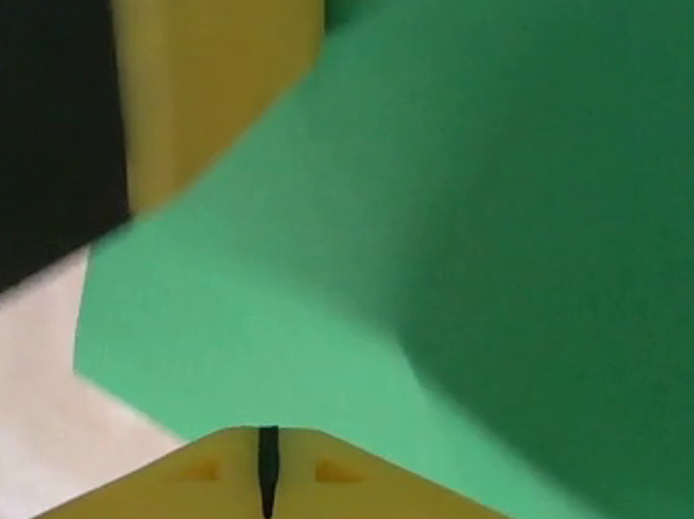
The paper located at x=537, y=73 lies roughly 0.054 metres from the fingertips.
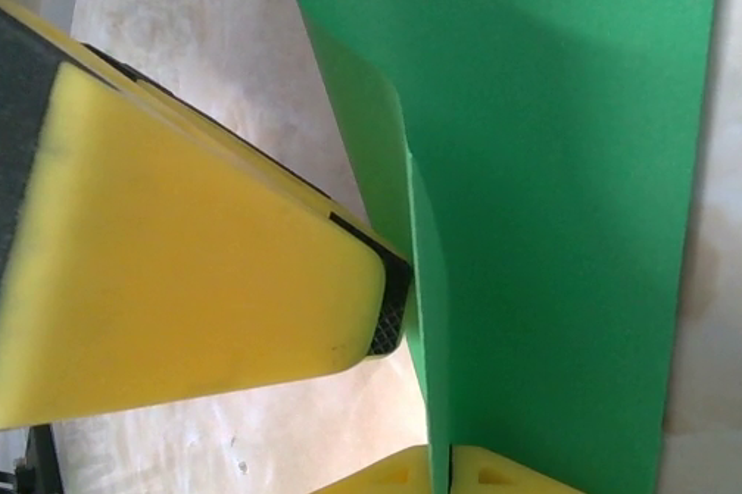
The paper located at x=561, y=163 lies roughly 0.053 metres from the fingertips.
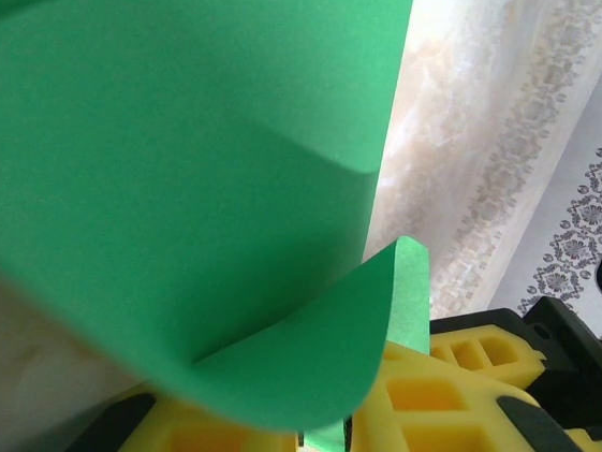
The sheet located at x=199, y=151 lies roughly 0.059 metres from the fingertips.
